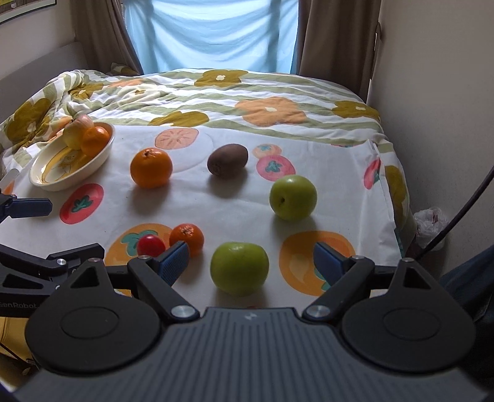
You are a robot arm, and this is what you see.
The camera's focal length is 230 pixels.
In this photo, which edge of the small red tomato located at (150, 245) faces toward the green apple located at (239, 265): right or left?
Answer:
Right
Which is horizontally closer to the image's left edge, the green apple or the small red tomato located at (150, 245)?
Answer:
The small red tomato
